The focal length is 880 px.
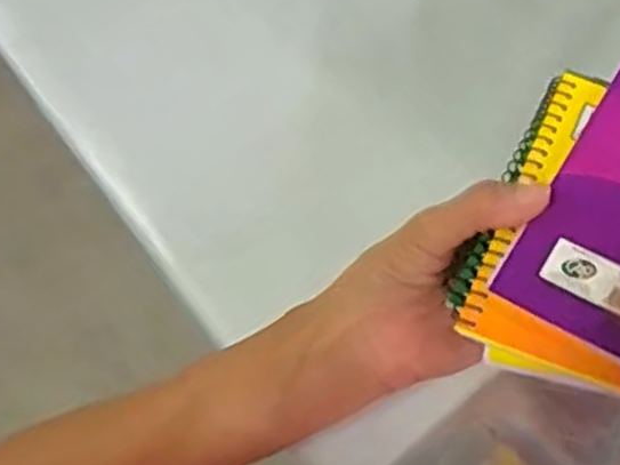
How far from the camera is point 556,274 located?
338mm

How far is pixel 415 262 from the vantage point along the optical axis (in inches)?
14.67

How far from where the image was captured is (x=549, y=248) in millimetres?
343

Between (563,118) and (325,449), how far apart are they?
0.680 feet

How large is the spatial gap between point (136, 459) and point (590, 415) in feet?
0.78

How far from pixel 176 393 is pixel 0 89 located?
4.764 feet

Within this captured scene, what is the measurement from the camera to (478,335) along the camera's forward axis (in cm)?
34.6

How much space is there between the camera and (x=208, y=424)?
39.7 centimetres

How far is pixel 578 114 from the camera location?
0.37 metres

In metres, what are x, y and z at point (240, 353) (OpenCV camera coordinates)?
(-0.029, 0.054, 0.411)

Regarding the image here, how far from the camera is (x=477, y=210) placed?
358 mm

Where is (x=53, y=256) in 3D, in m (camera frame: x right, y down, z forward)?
(-0.434, 0.036, 1.637)

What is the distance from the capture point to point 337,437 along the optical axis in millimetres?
462

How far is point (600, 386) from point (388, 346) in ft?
0.31

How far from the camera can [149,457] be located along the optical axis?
0.40 m

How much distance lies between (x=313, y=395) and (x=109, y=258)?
1285mm

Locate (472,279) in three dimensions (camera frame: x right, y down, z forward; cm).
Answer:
(6.7, 1.9, 35.4)
